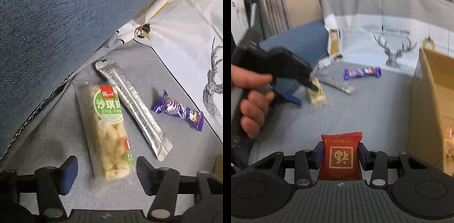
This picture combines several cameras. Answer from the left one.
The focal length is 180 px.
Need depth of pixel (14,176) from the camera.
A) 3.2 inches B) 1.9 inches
A

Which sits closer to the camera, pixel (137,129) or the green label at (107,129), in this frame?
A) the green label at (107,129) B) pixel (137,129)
A

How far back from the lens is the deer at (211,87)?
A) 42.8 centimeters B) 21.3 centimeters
A

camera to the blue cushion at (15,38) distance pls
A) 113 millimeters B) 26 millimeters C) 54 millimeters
C

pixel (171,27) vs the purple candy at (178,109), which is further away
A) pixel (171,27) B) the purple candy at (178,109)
A

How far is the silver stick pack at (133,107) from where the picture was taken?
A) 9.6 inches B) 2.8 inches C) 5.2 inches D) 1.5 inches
A

